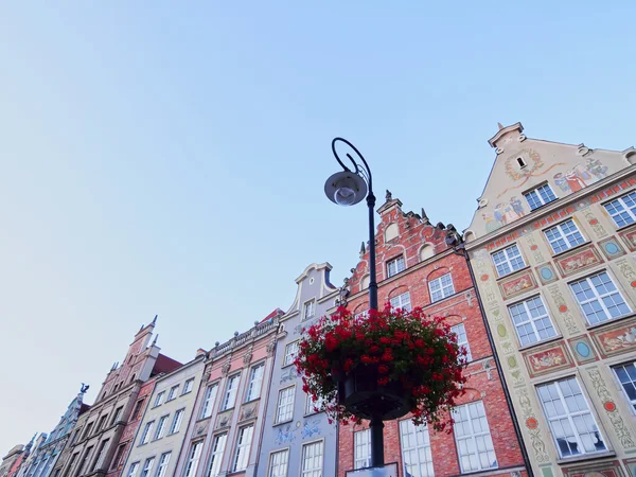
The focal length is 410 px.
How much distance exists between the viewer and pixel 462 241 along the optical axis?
17250 mm

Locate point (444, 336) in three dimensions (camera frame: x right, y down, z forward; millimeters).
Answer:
(2093, 1620, 6852)

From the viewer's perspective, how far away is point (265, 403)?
20.1m

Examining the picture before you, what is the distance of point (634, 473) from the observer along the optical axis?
30.4 feet

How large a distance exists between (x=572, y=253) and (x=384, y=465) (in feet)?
39.2

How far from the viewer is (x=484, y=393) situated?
503 inches

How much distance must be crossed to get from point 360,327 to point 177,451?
819 inches

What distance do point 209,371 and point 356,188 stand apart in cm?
2113

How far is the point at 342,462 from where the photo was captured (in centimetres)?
1498

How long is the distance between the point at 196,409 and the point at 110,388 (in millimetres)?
16253

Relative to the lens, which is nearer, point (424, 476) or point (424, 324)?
point (424, 324)

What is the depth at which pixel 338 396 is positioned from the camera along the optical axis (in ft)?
19.6

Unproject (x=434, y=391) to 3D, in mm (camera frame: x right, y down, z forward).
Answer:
(1758, 2320, 6281)

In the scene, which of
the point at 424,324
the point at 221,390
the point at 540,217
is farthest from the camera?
the point at 221,390

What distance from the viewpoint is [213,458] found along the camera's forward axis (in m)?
20.5

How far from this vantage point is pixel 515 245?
15461 mm

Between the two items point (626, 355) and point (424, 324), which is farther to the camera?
point (626, 355)

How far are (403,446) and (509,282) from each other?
6644 mm

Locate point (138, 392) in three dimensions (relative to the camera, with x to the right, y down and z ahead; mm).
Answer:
(-13538, 11621, 31250)

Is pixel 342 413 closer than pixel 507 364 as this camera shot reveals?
Yes

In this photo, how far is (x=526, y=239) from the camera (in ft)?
49.8

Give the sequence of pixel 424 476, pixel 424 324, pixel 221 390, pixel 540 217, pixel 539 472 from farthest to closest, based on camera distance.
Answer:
pixel 221 390 → pixel 540 217 → pixel 424 476 → pixel 539 472 → pixel 424 324

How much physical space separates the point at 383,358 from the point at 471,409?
29.1ft
